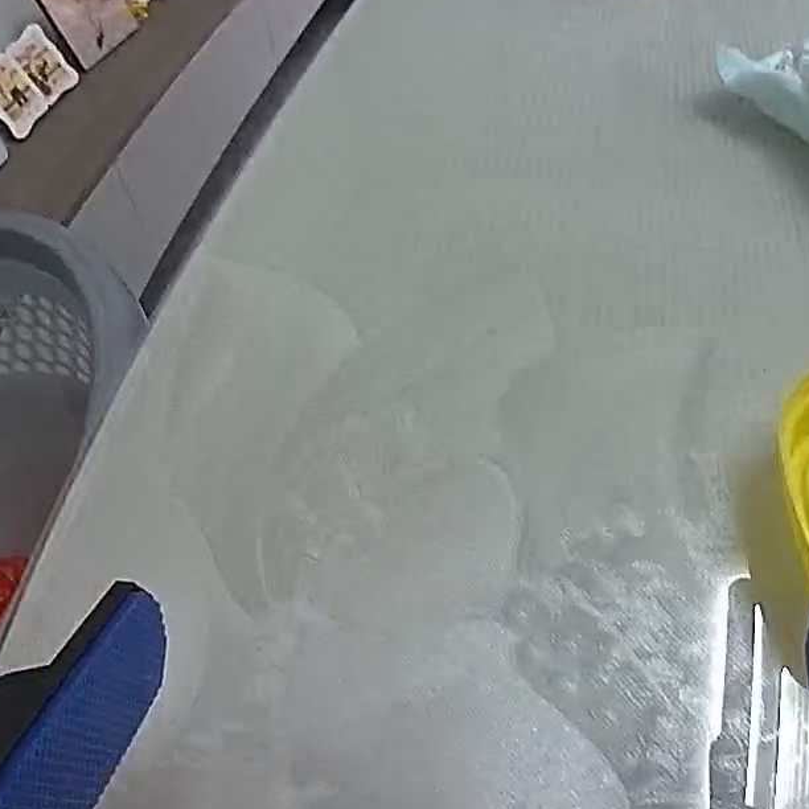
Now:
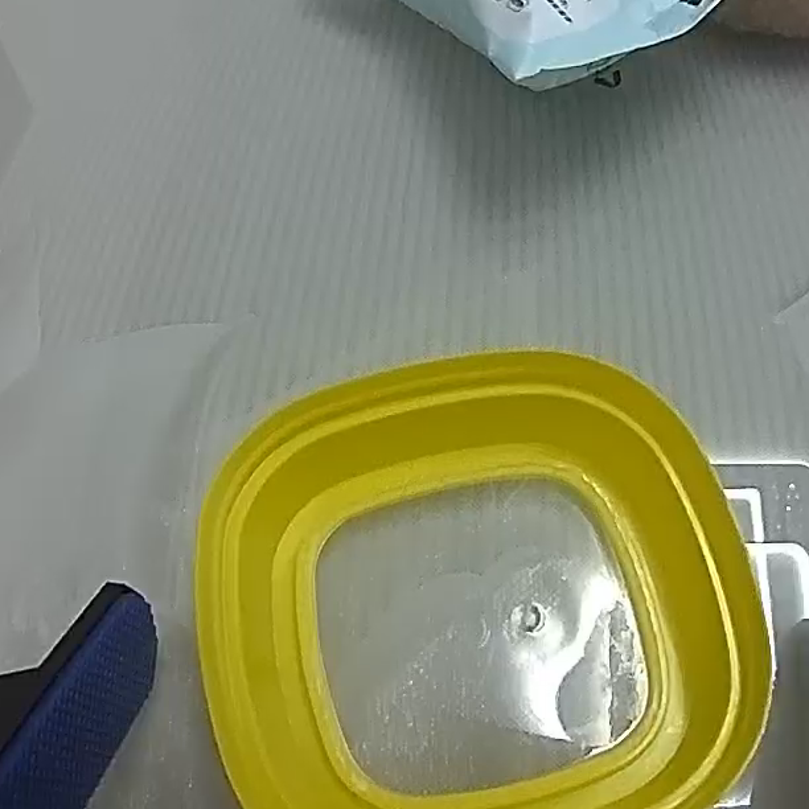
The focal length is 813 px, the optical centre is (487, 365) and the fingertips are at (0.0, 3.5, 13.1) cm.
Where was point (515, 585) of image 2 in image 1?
out of view
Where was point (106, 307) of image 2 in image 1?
[606, 312]
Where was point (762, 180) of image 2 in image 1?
out of view
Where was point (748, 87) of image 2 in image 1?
out of view
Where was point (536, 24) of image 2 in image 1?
out of view
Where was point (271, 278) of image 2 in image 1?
[731, 302]
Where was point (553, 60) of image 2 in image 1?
out of view
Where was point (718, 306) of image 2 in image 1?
out of view
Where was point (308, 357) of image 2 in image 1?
[772, 355]
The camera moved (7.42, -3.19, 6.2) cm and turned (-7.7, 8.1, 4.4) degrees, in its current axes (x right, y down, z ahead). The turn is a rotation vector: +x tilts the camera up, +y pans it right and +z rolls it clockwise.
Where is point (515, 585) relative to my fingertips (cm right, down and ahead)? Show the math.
Match in image 1: out of view, so can't triangulate
Depth ≈ 11.8 cm
Right of the camera = (x - centre x) * depth / focal length = (515 - 487) * 11.8 / 813 = 0.4 cm
Down from the camera = (y - centre y) * depth / focal length = (585 - 365) * 11.8 / 813 = 3.2 cm
Offset = (right, down, depth) - fingertips = (0.4, 3.2, 11.8) - (0.0, 3.5, 13.1) = (0.4, -0.3, -1.3) cm
Between the fingers? yes
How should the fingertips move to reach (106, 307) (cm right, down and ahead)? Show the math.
Match in image 1: (606, 312)
Lens distortion: too large to triangulate
Depth ≈ 14.7 cm
Right of the camera ≈ -7.5 cm
Down from the camera ≈ -1.1 cm
Offset = (right, down, depth) - fingertips = (-7.5, -1.1, 14.7) - (0.0, 3.5, 13.1) = (-7.5, -4.6, 1.6) cm
Between the fingers? no
